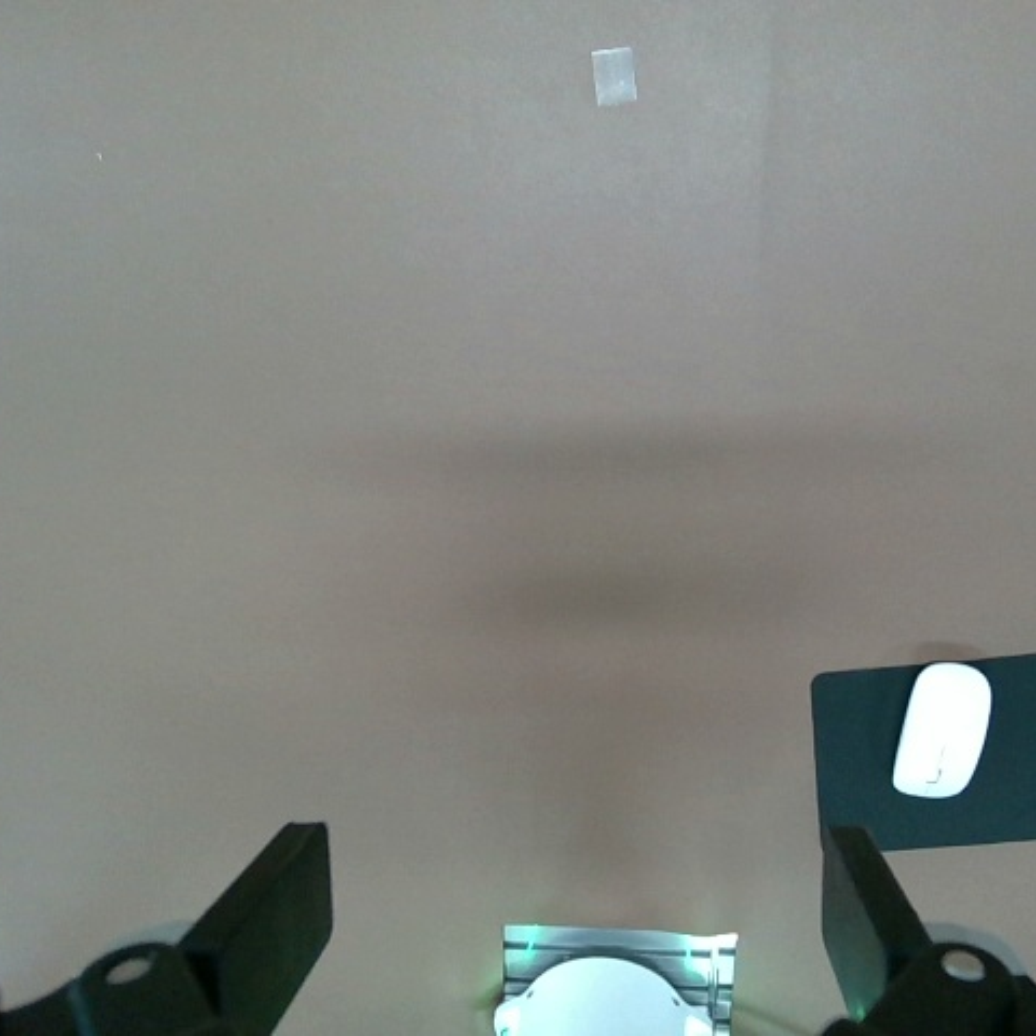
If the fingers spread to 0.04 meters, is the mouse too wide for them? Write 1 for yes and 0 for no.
1
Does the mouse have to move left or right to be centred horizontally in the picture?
Left
